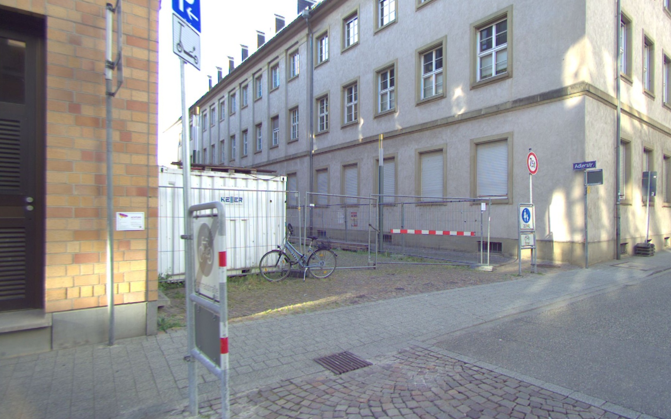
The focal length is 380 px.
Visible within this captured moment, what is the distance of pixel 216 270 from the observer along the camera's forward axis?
27.8 ft

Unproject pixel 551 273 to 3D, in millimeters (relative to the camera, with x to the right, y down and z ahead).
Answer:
(5478, 1574, 9464)

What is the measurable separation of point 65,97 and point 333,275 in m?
6.15

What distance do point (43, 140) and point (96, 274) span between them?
60.0 inches

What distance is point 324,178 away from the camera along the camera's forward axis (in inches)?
890

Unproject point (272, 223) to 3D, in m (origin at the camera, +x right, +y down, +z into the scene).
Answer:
(-1.55, 0.34, 9.30)

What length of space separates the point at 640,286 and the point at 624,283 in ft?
1.47

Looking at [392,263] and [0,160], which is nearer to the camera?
[0,160]

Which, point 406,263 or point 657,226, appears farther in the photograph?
point 657,226

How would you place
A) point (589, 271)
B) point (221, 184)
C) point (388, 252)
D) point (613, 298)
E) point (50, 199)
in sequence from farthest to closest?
point (388, 252) > point (589, 271) > point (221, 184) > point (613, 298) > point (50, 199)

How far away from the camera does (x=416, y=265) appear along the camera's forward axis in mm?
10550

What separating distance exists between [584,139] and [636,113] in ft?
16.8

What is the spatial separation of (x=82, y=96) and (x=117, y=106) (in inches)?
13.8

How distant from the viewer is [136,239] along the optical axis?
4655 mm

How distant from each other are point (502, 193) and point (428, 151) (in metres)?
3.85

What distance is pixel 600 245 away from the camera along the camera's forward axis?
1198 centimetres

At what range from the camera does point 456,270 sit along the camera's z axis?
9.82m

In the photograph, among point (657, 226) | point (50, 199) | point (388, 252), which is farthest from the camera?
point (657, 226)

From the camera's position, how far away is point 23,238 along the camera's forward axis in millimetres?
4346

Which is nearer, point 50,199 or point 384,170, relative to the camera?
point 50,199

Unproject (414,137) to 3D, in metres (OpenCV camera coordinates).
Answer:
(3.45, -3.01, 16.46)

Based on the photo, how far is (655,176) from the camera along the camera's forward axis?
52.4 ft

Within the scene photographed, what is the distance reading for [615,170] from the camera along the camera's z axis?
43.1 feet
